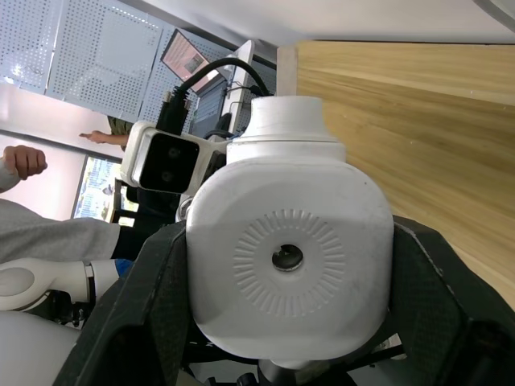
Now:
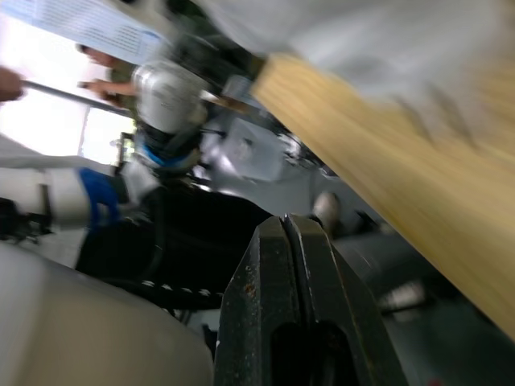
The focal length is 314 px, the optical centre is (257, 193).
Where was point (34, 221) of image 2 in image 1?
[81, 309]
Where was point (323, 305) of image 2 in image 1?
on the gripper
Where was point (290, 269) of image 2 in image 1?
on the gripper
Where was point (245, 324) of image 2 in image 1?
on the gripper
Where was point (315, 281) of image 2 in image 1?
on the gripper
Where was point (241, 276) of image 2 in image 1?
on the gripper
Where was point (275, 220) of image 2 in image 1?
on the gripper
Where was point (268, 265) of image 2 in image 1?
on the gripper
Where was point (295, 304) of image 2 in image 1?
on the gripper
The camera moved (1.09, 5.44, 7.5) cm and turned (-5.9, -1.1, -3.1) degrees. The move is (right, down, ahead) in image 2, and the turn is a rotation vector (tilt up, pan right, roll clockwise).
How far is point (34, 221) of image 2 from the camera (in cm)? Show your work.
Same point in image 1: (81, 309)
Lens distortion: small
With the camera's turn undone = (81, 309) rotated by (5.9, 1.1, 3.1) degrees = (89, 263)
Parallax in x = 89 - 34 = 55 px
Pixels from centre = 89 - 257 = -168 px
Depth = (focal length * move right - pixels from centre * move ahead) / parallax = (314 * 1.09 - (-168) * 7.5) / 55 = (342.26 - (-1260)) / 55 = 1602.26 / 55 = 29.1 cm
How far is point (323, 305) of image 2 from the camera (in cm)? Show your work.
Same point in image 1: it moves with the camera, so can't triangulate
Depth by eye ~ 6.0 cm
